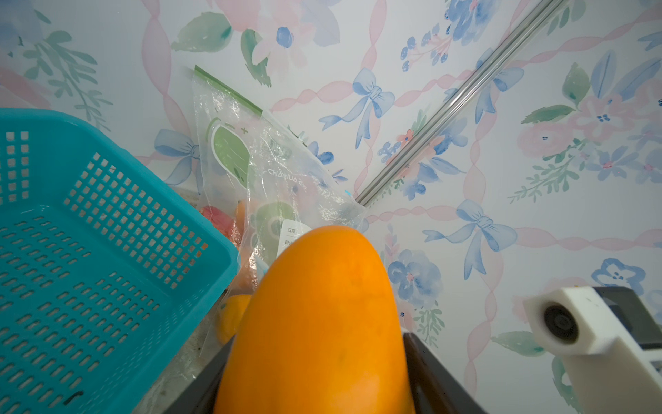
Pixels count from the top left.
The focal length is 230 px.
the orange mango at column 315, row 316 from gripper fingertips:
4 cm
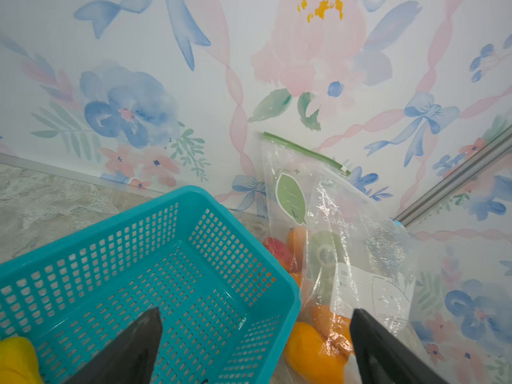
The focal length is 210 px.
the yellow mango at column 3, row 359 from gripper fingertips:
28 cm
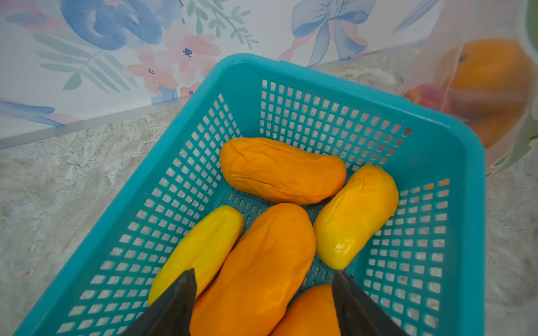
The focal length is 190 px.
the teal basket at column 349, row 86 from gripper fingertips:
18 cm
